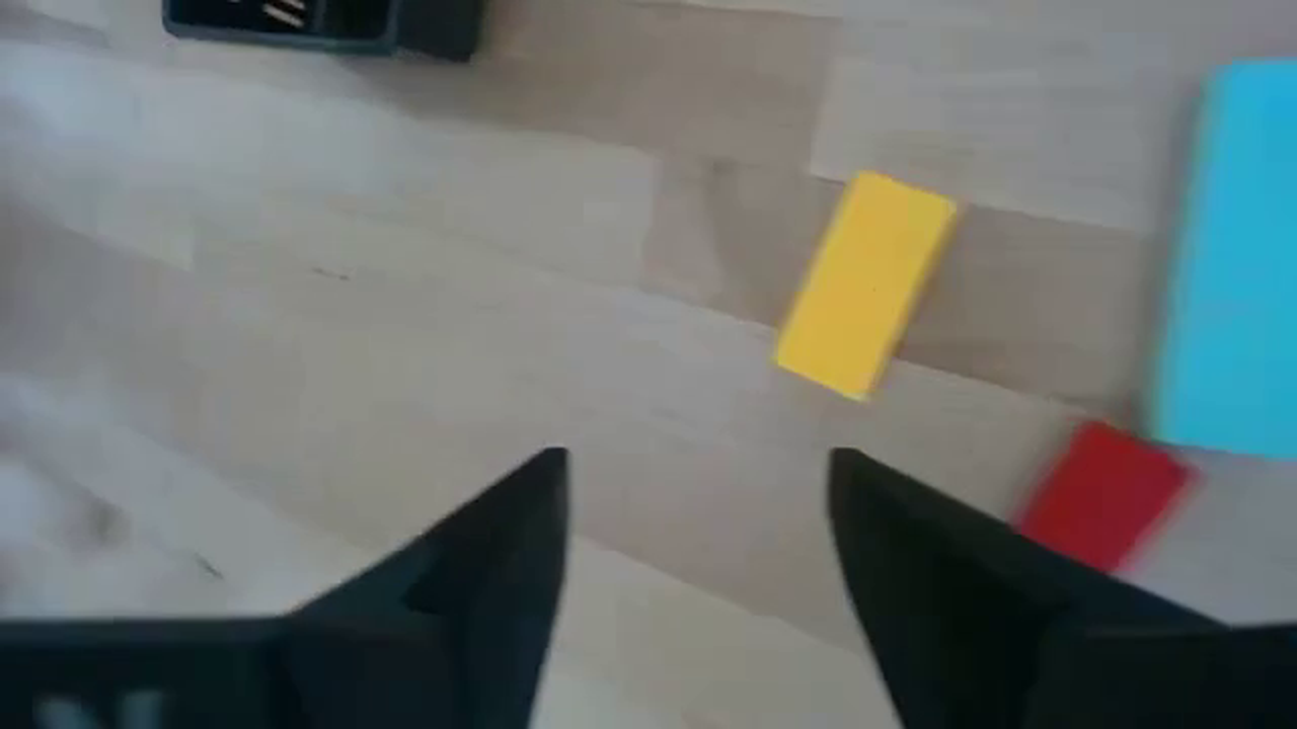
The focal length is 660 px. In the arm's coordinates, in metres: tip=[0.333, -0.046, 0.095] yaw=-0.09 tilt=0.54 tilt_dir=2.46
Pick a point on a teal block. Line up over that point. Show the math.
Teal block: at (1223, 406)
Where the gripper would land: (830, 397)
Gap right in the picture ≈ 0.093 m
Gap up in the picture ≈ 0.004 m
Picture right, in the arm's axes = (cos(yaw), sin(yaw)) = (cos(-0.09), sin(-0.09)) = (0.996, -0.090)
Picture up, in the arm's axes = (-sin(yaw), cos(yaw)) = (0.090, 0.996)
Move = gap right × picture right + gap up × picture up = 0.093 × (0.996, -0.090) + 0.004 × (0.090, 0.996) = (0.093, -0.004) m
New position = tip + move = (0.333, -0.046) + (0.093, -0.004) = (0.426, -0.050) m
Length of the move = √(0.093² + (-0.004)²) = 0.093 m
Already lined up (within 0.02 m)? 0.093 ≥ 0.02, so no
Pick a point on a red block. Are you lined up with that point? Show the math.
Red block: at (1115, 482)
Where the gripper would land: (830, 397)
Gap right in the picture ≈ 0.073 m
Gap up in the picture ≈ -0.017 m
Picture right, in the arm's axes = (cos(yaw), sin(yaw)) = (cos(-0.09), sin(-0.09)) = (0.996, -0.090)
Picture up, in the arm's axes = (-sin(yaw), cos(yaw)) = (0.090, 0.996)
Move = gap right × picture right + gap up × picture up = 0.073 × (0.996, -0.090) + (-0.017) × (0.090, 0.996) = (0.071, -0.024) m
New position = tip + move = (0.333, -0.046) + (0.071, -0.024) = (0.404, -0.070) m
Length of the move = √(0.071² + (-0.024)²) = 0.075 m
Lined up (within 0.02 m)? 0.075 ≥ 0.02, so no
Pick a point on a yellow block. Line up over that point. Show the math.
Yellow block: at (884, 235)
Where the gripper would land: (830, 397)
Gap right in the picture ≈ 0.017 m
Gap up in the picture ≈ 0.047 m
Picture right, in the arm's axes = (cos(yaw), sin(yaw)) = (cos(-0.09), sin(-0.09)) = (0.996, -0.090)
Picture up, in the arm's axes = (-sin(yaw), cos(yaw)) = (0.090, 0.996)
Move = gap right × picture right + gap up × picture up = 0.017 × (0.996, -0.090) + 0.047 × (0.090, 0.996) = (0.021, 0.045) m
New position = tip + move = (0.333, -0.046) + (0.021, 0.045) = (0.354, -0.001) m
Length of the move = √(0.021² + 0.045²) = 0.050 m
Already lined up (within 0.02 m)? 0.050 ≥ 0.02, so no
